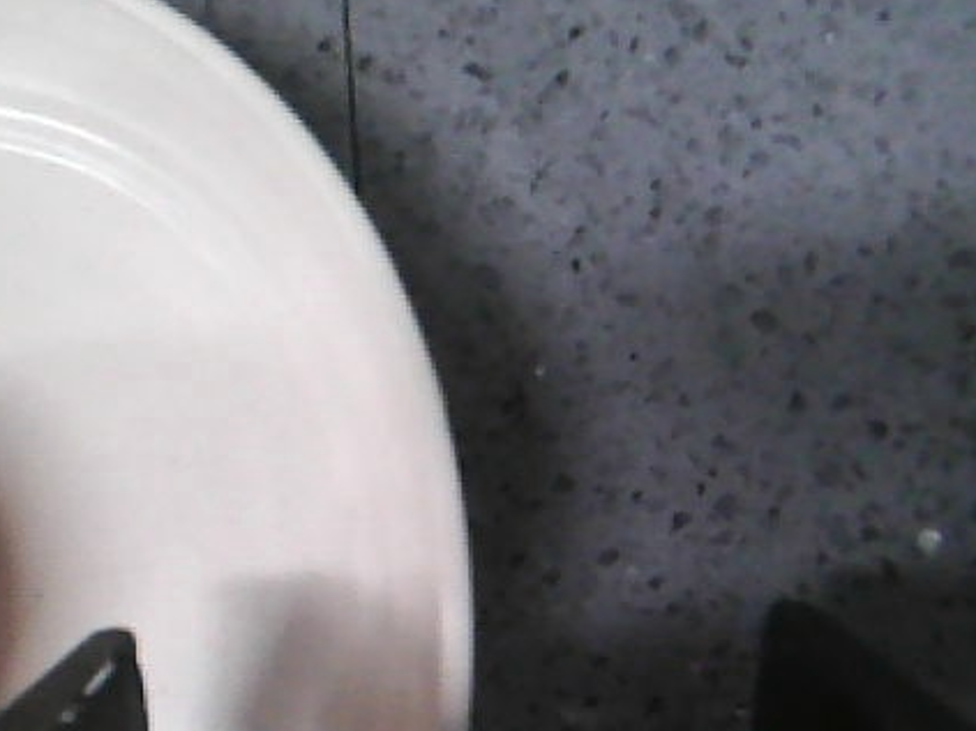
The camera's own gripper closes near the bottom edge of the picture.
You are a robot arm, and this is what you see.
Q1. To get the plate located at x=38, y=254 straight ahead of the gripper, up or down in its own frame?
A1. Up.

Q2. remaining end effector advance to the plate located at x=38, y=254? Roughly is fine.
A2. 6 cm.

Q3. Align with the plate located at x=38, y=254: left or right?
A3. Left.

